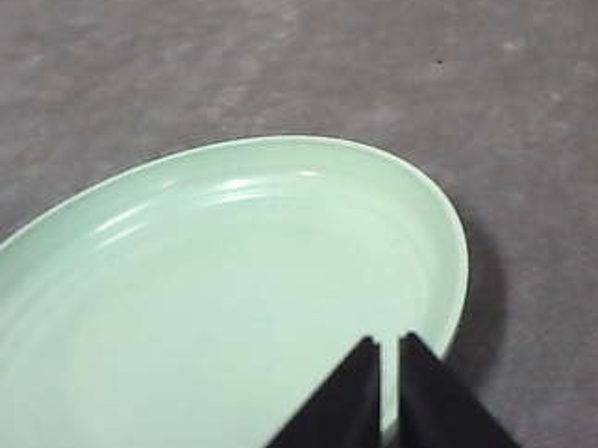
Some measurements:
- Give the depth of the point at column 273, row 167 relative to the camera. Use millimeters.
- Depth: 370 mm.
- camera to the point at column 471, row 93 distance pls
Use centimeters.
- I'd estimate 41.4 cm.
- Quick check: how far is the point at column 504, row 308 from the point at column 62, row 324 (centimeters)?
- Around 17.2 cm, point to point.
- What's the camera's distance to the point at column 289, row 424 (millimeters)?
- Approximately 97 mm.
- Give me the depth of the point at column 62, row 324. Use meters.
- Looks like 0.343 m.
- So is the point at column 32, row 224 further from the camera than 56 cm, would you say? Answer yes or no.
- No.
